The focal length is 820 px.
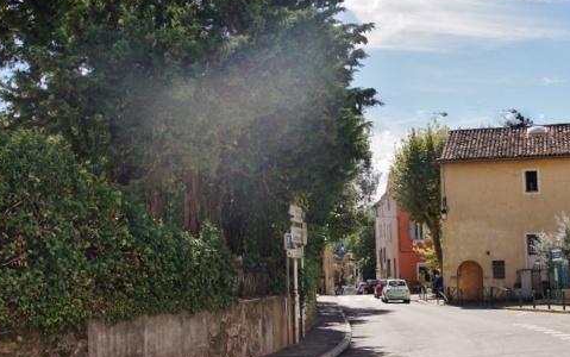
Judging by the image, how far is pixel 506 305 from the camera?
41487 millimetres

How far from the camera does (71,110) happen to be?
44.1ft

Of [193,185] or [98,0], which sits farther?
[193,185]

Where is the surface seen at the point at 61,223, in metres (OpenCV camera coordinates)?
(-2.63, 0.52, 9.86)

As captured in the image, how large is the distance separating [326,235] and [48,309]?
26298 mm

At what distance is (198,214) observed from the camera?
17668mm

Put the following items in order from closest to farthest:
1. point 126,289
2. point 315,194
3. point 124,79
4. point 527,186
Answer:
point 126,289 → point 124,79 → point 315,194 → point 527,186

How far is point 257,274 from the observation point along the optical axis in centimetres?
1821

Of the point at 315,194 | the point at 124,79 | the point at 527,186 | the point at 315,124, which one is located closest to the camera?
the point at 124,79

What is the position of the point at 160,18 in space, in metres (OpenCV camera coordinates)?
(-2.22, -2.85, 14.71)

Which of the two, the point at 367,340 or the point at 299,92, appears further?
the point at 367,340

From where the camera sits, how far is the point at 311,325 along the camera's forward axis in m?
26.6

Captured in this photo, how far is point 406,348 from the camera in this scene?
20.0m

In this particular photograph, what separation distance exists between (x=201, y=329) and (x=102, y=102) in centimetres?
412

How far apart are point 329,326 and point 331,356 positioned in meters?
8.98

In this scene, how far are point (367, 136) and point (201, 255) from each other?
24.3 feet

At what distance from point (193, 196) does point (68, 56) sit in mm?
4813

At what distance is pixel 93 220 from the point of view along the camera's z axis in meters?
10.7

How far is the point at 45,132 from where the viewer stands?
45.8 ft

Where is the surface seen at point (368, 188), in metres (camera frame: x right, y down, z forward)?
(5.74, 0.69, 56.61)

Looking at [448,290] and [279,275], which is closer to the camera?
[279,275]

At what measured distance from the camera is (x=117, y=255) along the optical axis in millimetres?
11153

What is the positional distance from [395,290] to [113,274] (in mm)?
42662
